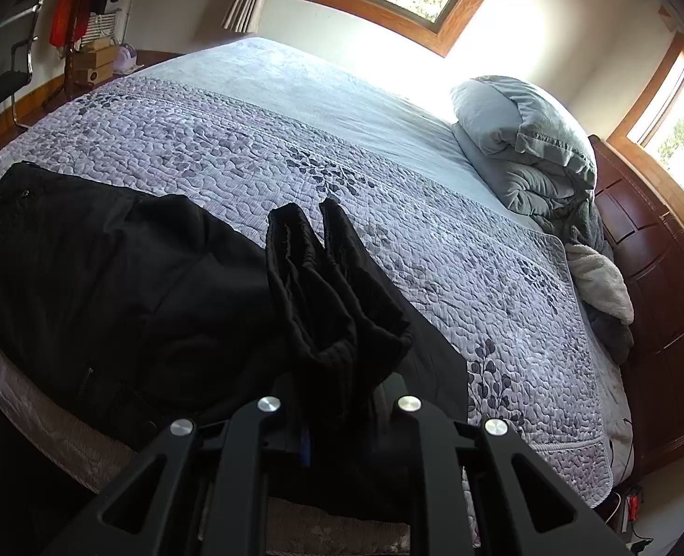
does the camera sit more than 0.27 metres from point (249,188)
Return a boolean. true
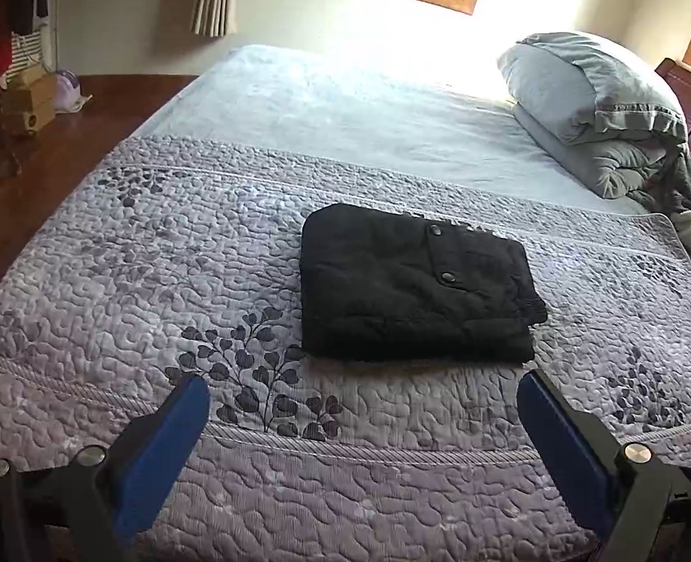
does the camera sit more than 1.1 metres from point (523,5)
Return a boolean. true
